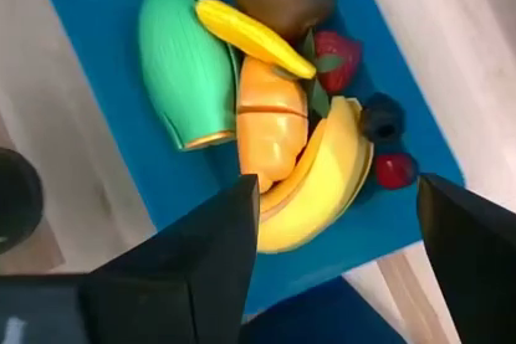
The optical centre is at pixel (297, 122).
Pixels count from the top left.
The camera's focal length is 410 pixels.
Q1. Quick one: the curved yellow banana relative to the gripper fingertips, in meters, axes x right, y up, z backward?
A1. (-0.005, -0.015, -0.092)

